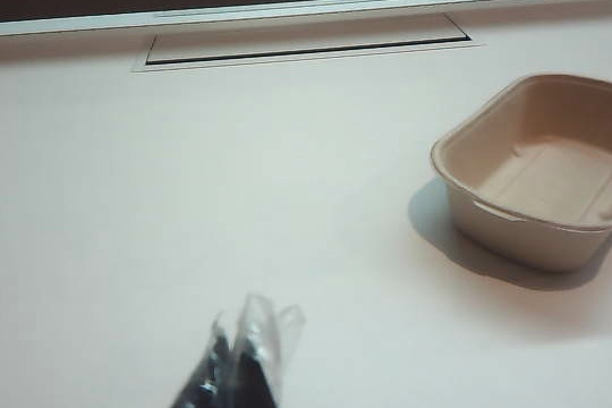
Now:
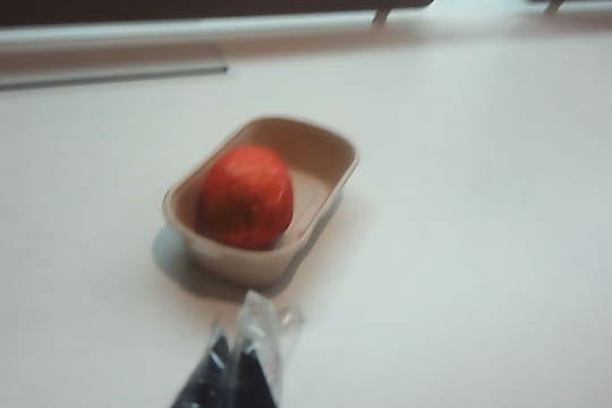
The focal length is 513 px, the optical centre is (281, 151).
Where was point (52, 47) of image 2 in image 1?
[286, 18]
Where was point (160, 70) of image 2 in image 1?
[395, 38]
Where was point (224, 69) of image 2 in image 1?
[467, 37]
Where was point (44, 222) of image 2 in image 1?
[291, 174]
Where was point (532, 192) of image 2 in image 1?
out of view
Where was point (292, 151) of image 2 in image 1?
[579, 118]
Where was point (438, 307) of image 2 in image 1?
out of view
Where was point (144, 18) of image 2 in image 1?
out of view
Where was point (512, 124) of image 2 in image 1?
out of view
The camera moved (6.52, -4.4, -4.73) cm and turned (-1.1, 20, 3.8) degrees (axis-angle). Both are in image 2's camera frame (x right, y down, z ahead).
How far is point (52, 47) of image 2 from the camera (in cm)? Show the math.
Same point in image 1: (286, 18)
Lens distortion: small
Corrected for the turn = (286, 18) rotated by (1.1, -20, -3.8) degrees = (89, 5)
Parallax in y = 5 - 47 = -42 px
Pixels from centre = 5 - 151 = -146 px
Depth = (focal length * move down - pixels from centre * move ahead) / parallax = (513 * (-4.4) - (-146) * (-4.73)) / (-42) = (-2257.2 - 690.58) / (-42) = -2947.78 / (-42) = 70.2 cm
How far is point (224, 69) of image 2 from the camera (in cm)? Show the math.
Same point in image 1: (467, 37)
Lens distortion: small
Corrected for the turn = (467, 37) rotated by (1.1, -20, -3.8) degrees = (273, 28)
Parallax in x = 273 - 224 = 49 px
Pixels from centre = 273 - 281 = -8 px
Depth = (focal length * move right - pixels from centre * move ahead) / parallax = (513 * 6.52 - (-8) * (-4.73)) / 49 = (3344.76 - 37.84) / 49 = 3306.92 / 49 = 67.5 cm
